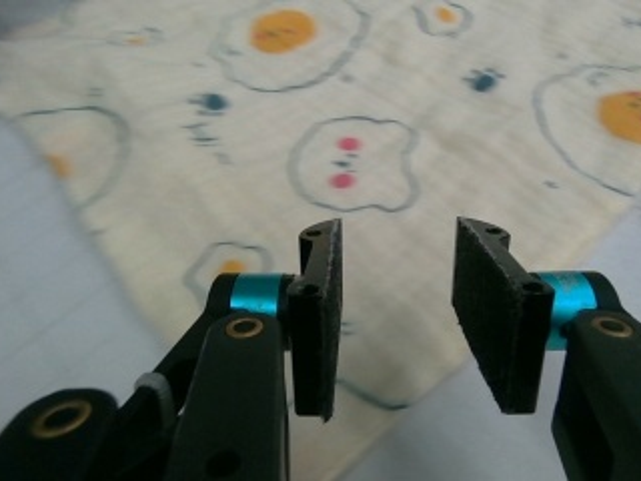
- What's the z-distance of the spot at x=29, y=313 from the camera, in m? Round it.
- 0.16m, roughly.
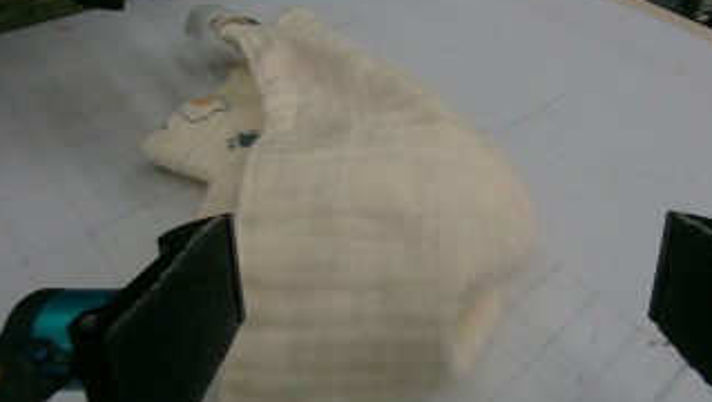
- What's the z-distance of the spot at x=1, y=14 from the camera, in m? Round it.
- 0.31m, roughly.
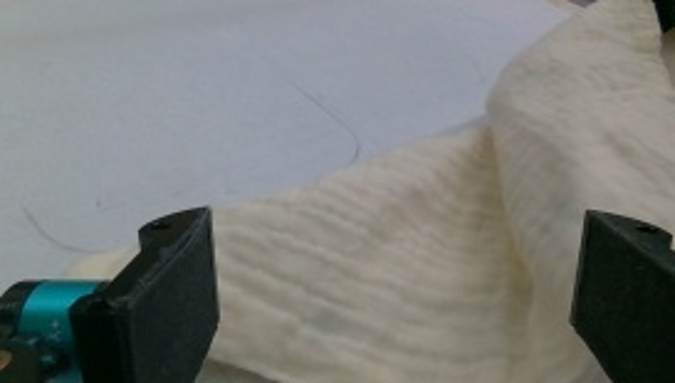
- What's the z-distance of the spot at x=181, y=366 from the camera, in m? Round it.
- 0.08m, roughly.
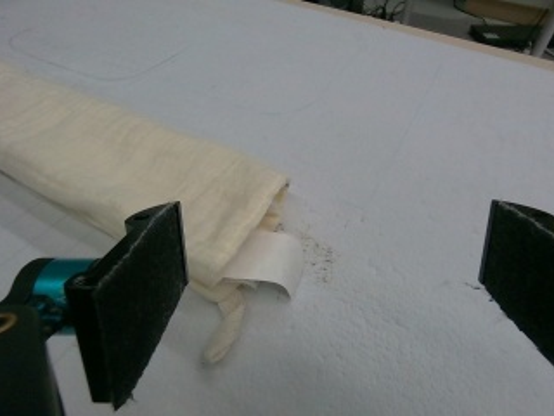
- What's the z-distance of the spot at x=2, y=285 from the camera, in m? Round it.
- 0.17m, roughly.
